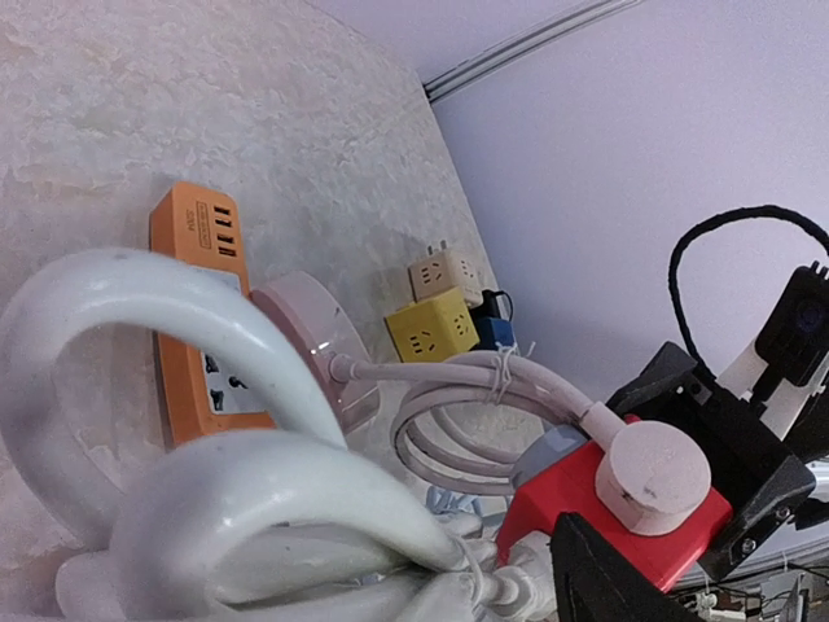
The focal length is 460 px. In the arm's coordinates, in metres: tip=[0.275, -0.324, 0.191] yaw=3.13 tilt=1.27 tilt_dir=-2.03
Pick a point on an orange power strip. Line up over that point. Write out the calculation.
Orange power strip: pixel (194, 223)
Going straight down, the gripper lands at: (129, 531)
Gap right in the image ≈ -0.020 m (measured parallel to the ground, though from here the point appears right of the landing spot)
Gap up in the image ≈ 0.168 m
Image right, in the arm's axes = (cos(yaw), sin(yaw)) = (cos(3.13), sin(3.13)) = (-1.000, 0.012)
Image up, in the arm's axes = (-sin(yaw), cos(yaw)) = (-0.012, -1.000)
Move = gap right × image right + gap up × image up = -0.020 × (-1.000, 0.012) + 0.168 × (-0.012, -1.000) = (0.018, -0.168) m
Target = tip + move = (0.275, -0.324) + (0.018, -0.168) = (0.293, -0.492) m
Length of the move = √(0.018² + (-0.168)²) = 0.169 m
Lined up to begin with (within 0.02 m)? 0.169 ≥ 0.02, so no
